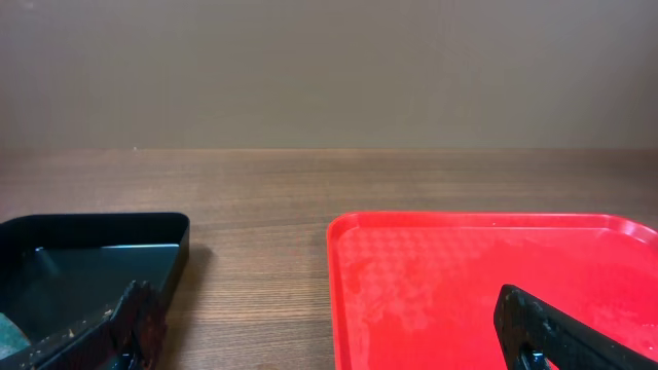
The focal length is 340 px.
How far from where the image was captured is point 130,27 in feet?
1.62

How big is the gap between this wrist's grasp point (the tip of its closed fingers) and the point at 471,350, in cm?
23.5

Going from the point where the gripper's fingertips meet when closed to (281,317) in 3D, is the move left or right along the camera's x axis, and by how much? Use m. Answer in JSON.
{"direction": "left", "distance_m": 0.043}

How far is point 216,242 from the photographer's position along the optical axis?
37.7cm

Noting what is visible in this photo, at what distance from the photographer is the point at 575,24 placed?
556 mm

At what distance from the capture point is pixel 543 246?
395 mm

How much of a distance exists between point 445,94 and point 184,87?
44.6 cm

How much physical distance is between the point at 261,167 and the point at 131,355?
46.8cm

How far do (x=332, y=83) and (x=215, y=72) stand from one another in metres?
0.19

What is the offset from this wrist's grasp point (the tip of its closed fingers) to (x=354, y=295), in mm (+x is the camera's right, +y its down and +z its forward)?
(23, 70, 221)

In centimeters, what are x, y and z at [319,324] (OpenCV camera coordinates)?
(-1.0, 12.0, 29.0)

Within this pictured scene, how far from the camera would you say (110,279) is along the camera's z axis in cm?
32.1

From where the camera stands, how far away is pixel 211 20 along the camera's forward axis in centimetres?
49.8

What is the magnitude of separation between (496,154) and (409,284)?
40.9 cm

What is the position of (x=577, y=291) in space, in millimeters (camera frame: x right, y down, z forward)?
(250, 107, 334)

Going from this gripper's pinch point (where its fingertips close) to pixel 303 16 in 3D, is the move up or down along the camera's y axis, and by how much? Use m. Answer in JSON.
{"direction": "up", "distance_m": 0.293}

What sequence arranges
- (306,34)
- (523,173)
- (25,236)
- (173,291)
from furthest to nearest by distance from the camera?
(523,173) → (306,34) → (25,236) → (173,291)

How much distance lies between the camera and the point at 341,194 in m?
0.48

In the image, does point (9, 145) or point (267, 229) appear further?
point (9, 145)

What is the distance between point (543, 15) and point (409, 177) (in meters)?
0.35

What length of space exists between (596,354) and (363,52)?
0.54 meters

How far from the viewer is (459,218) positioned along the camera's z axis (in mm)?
418

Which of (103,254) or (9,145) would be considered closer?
(103,254)

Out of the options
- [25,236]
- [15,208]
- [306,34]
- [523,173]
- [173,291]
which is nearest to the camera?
[173,291]

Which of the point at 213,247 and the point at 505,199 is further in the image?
the point at 505,199

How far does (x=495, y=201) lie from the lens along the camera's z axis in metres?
0.48

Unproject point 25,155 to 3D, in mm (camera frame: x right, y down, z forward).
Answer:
(-494, -49, 534)
